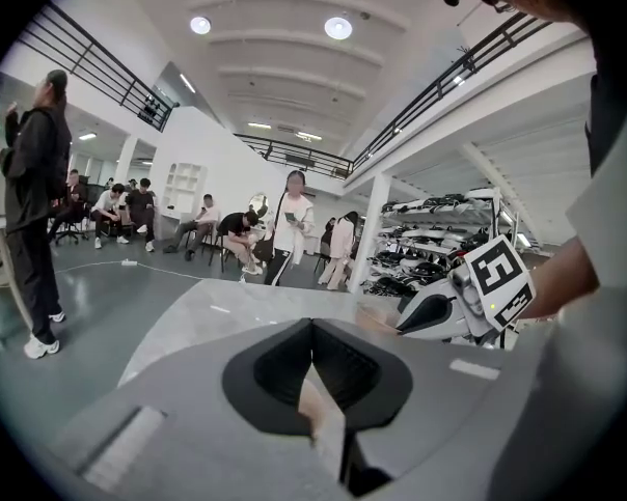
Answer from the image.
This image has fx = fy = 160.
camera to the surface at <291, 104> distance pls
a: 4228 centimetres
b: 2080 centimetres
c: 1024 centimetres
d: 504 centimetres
d
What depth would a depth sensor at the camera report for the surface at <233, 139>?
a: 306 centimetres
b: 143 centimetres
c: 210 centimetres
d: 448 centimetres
a
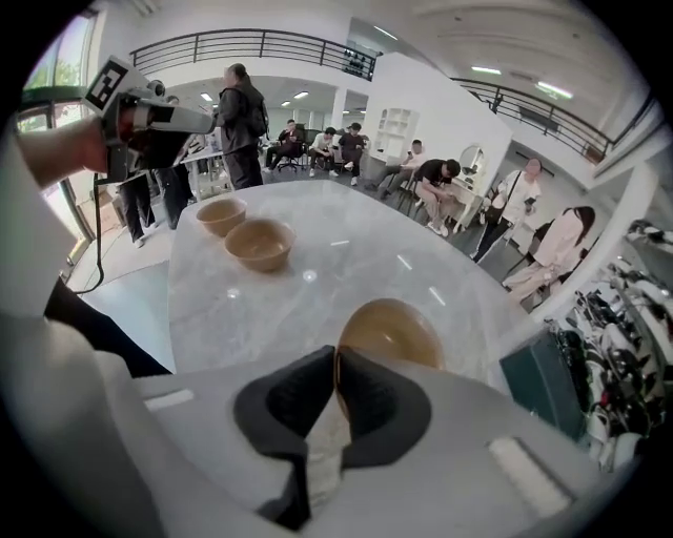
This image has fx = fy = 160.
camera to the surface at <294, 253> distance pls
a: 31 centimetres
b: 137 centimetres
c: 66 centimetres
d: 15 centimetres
a
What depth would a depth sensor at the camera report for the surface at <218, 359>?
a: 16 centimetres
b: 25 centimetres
a
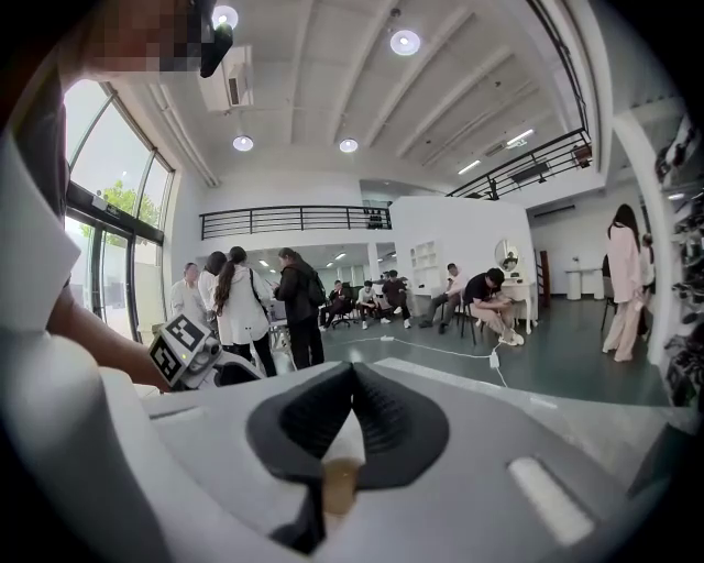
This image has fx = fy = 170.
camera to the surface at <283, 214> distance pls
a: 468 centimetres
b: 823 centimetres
a
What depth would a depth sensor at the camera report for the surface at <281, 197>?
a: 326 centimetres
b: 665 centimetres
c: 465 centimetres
c
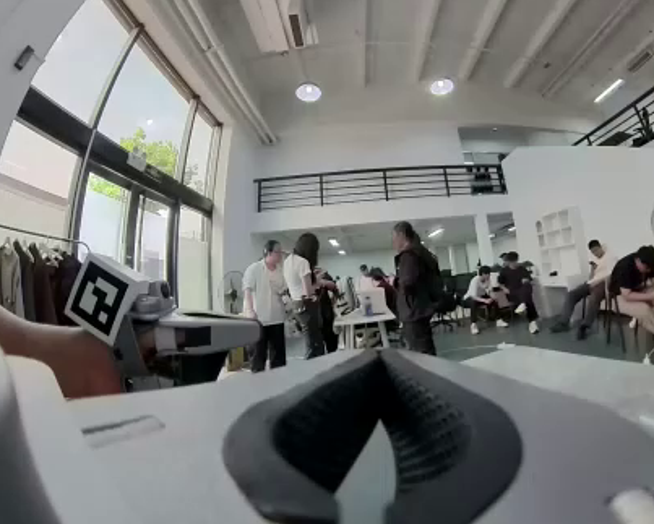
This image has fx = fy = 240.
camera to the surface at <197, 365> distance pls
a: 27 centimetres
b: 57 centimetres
a
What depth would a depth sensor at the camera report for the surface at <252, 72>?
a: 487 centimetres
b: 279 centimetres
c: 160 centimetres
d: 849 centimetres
a
